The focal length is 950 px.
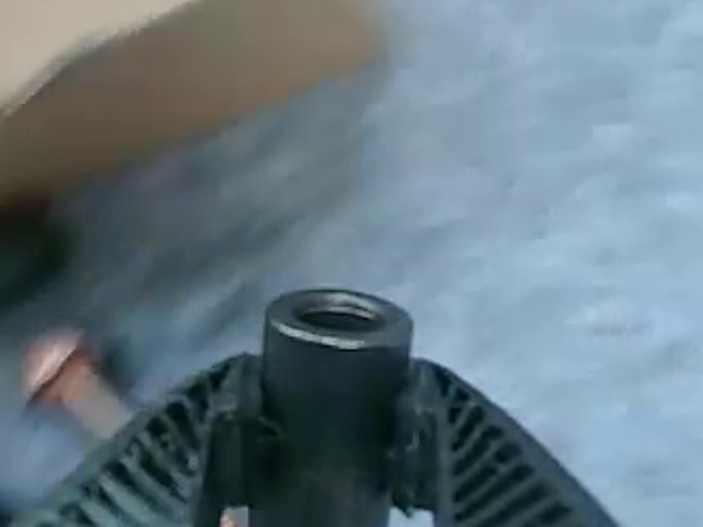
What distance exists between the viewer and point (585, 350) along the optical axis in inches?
6.69

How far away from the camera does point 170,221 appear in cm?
20.4

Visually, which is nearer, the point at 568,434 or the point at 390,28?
the point at 568,434

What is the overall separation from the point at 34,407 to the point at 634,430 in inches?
4.94

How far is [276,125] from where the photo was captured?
197 millimetres

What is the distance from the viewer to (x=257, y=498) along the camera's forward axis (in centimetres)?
12.2

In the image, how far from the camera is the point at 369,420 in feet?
0.384

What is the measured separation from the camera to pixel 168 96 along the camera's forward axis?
0.576 feet

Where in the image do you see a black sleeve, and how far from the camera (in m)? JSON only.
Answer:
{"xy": [331, 525], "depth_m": 0.120}

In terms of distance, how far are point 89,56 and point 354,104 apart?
0.059 m

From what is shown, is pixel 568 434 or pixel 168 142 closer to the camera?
pixel 568 434

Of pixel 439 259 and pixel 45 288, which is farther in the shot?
pixel 45 288

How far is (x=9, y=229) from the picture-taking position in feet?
0.660

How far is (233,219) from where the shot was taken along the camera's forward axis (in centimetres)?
19.8

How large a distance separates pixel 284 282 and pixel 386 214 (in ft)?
0.082

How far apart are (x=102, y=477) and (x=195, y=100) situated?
0.097 metres

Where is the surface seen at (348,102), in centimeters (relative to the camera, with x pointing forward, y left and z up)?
(19.2, 0.1, 3.3)

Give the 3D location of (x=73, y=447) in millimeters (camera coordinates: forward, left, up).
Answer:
(207, 59, -39)
